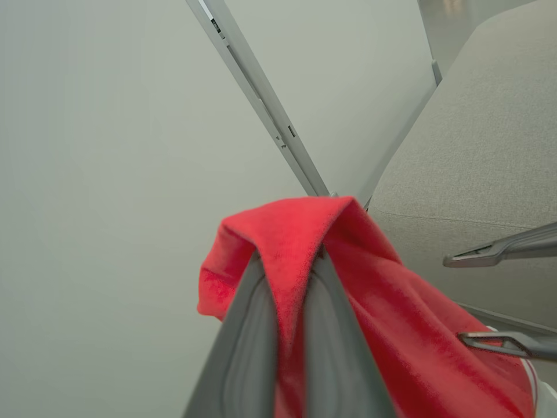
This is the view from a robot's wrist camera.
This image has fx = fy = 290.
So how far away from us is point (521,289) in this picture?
roughly 45.1 cm
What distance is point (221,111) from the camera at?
roughly 64.7 cm
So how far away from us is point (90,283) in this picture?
roughly 50.9 cm
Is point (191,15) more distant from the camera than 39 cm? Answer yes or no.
yes
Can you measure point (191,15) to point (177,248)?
roughly 49.1 cm
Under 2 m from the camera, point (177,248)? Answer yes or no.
yes
